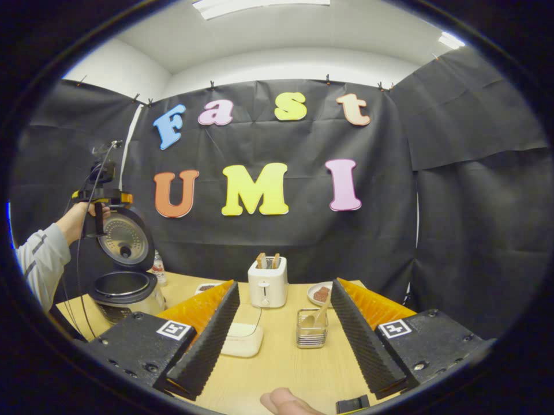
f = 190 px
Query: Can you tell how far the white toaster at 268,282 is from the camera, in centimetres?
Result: Around 57.2 cm.
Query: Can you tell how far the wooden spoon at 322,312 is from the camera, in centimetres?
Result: Around 38.2 cm.
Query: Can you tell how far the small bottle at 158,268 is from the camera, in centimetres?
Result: Around 66.5 cm.
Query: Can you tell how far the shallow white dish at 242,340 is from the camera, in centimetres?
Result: Around 35.1 cm.
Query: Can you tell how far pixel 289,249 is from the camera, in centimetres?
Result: Around 92.3 cm.
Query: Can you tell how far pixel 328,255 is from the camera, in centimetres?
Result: Around 90.6 cm.
